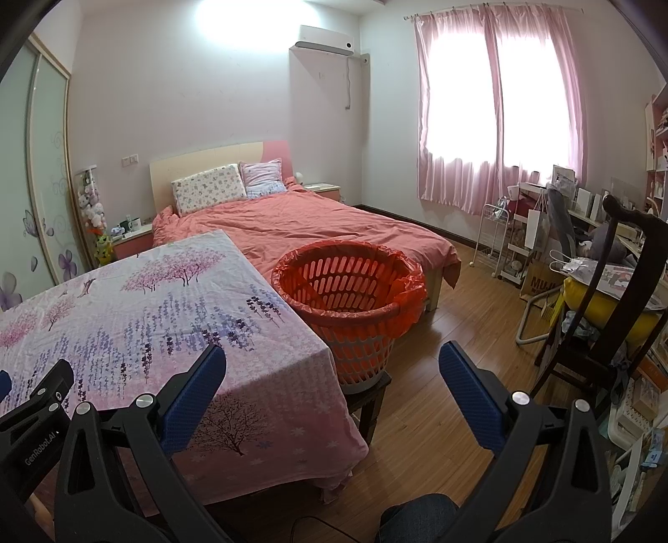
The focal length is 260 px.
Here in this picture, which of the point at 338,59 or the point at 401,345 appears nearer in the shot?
the point at 401,345

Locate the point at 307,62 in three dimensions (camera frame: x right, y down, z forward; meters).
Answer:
(-0.306, -2.450, 2.267)

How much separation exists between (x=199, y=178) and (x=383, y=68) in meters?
2.536

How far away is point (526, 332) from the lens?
4.026 feet

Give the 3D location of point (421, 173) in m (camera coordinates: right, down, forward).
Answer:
(0.946, -1.066, 2.533)

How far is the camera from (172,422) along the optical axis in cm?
6.0

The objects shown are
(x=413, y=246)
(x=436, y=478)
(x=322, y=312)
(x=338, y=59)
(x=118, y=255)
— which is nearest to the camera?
(x=322, y=312)

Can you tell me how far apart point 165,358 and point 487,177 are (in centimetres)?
250.7

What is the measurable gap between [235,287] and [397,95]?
3082 millimetres

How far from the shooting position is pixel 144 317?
0.334 m

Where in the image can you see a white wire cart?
(495, 238)

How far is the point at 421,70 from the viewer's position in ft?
6.579

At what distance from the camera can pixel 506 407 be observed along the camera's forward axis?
6.2 centimetres

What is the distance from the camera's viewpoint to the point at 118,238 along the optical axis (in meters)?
1.602

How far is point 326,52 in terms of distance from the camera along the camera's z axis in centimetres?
231.8

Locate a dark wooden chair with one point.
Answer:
[618, 293]

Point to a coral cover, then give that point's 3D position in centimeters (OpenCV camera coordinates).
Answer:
[313, 226], at (-12.0, -27.0, 151.2)

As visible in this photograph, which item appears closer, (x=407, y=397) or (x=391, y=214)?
(x=407, y=397)

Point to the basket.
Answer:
(351,288)

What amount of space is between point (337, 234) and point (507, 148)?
1764 millimetres

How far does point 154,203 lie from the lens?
6.366ft

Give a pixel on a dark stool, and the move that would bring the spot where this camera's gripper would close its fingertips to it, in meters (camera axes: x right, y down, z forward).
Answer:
(368, 397), offset (0.076, 0.248, 0.401)
